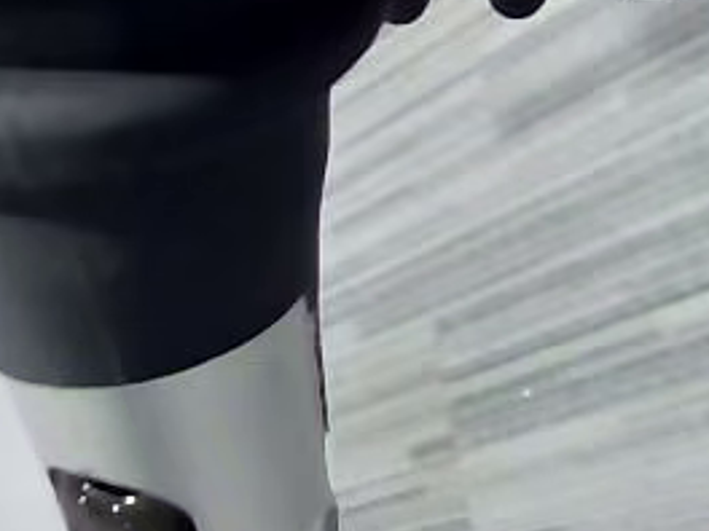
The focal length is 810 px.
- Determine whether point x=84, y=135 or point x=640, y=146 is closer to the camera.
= point x=84, y=135
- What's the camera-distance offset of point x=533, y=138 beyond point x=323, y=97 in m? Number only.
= 0.690
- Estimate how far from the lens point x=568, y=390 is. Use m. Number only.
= 0.683
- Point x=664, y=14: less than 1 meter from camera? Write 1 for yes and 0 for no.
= 1
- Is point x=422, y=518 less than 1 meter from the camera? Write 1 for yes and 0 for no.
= 1
